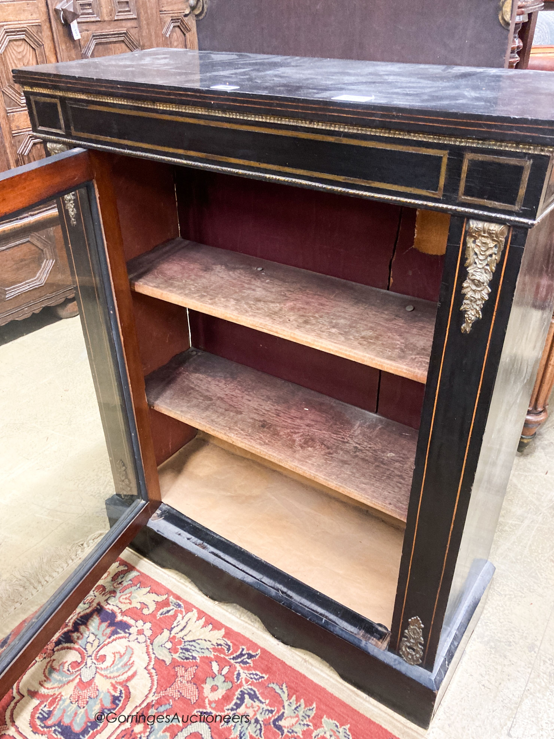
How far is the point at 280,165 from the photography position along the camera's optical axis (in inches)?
36.8

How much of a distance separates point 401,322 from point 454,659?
802mm

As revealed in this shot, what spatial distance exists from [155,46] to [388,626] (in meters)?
2.87

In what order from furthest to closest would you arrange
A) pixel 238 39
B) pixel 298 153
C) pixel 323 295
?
pixel 238 39 > pixel 323 295 > pixel 298 153

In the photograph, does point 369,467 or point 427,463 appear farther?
point 369,467

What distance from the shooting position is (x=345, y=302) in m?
1.25

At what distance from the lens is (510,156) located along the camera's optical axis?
738mm

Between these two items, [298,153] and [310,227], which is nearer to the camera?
[298,153]

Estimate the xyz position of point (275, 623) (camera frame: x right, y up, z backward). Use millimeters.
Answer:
(-4, -624, -1462)

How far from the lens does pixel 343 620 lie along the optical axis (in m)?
1.35

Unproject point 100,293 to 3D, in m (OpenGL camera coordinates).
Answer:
(-0.37, 0.16, -1.27)

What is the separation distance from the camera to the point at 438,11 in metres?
1.22

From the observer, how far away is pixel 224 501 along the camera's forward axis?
1714 mm

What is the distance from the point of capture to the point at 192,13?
158 centimetres

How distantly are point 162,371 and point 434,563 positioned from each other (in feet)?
2.98

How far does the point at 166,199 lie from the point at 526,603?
1408mm

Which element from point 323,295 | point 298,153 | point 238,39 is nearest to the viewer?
point 298,153

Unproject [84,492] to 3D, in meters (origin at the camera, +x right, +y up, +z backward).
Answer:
(-0.47, -0.30, -1.45)

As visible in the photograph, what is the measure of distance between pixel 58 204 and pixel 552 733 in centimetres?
151

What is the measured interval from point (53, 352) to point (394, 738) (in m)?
1.11

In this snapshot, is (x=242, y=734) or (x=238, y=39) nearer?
(x=242, y=734)

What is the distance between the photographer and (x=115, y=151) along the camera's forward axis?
44.0 inches

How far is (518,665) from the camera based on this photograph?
1.42 metres
